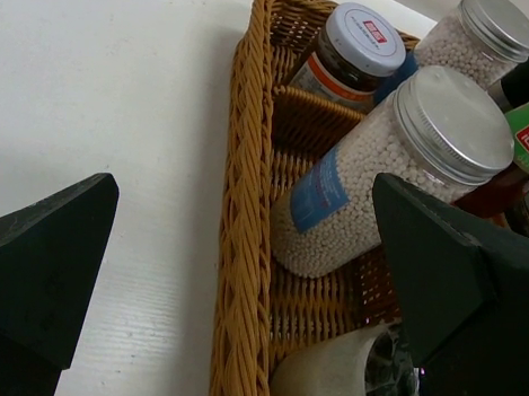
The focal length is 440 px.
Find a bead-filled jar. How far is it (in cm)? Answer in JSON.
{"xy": [439, 133], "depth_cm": 17.9}
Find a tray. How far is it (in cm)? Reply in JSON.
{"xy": [299, 308], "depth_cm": 27.4}
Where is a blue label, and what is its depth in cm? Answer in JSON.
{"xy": [318, 196], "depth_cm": 24.0}
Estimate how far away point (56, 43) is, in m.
0.314
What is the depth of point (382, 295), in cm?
27.3
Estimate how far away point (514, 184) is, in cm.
25.2
